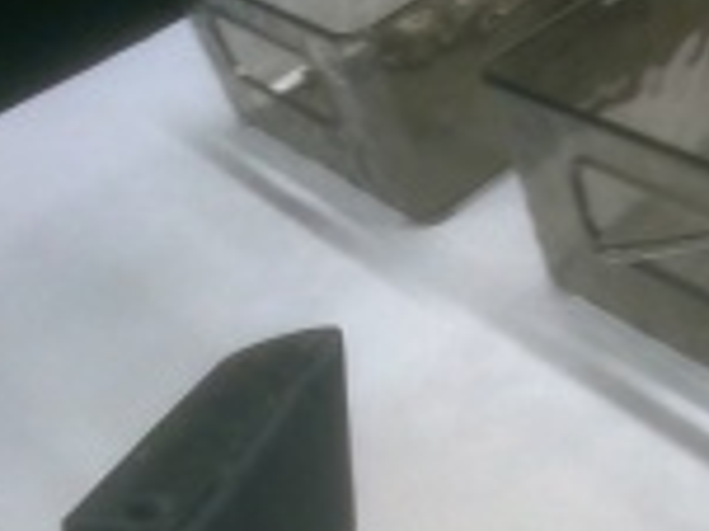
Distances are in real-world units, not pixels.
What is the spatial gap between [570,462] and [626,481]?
0.056ft

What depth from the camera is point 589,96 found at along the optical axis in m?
0.30

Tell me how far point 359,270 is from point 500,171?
6.4cm

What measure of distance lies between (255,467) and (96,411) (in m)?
0.29

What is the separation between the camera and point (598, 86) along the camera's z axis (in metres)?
0.31

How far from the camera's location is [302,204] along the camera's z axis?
1.327 ft

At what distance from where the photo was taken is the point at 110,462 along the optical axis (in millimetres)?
328

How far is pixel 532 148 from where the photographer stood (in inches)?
10.95

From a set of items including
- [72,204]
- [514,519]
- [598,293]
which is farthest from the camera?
[72,204]

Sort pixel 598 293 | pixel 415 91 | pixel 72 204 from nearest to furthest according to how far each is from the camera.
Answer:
pixel 598 293, pixel 415 91, pixel 72 204

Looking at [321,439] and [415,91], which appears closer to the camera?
[321,439]

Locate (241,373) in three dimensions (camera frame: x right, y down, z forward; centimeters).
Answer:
(-0.9, 0.9, 8.9)

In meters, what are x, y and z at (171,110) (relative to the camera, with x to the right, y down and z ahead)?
(-0.080, -0.070, 0.501)

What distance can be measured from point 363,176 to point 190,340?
0.09 metres

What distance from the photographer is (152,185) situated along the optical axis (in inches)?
17.83

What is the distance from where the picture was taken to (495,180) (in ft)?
1.23

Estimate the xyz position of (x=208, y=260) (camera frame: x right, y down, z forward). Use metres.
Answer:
(-0.051, -0.001, 0.397)

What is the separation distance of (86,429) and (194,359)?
0.04 m

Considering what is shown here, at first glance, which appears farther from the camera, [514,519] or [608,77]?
[608,77]

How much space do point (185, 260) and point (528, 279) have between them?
138 millimetres

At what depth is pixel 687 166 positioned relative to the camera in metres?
0.22

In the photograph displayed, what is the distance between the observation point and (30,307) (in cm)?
40.9

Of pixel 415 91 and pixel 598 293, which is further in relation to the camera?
pixel 415 91
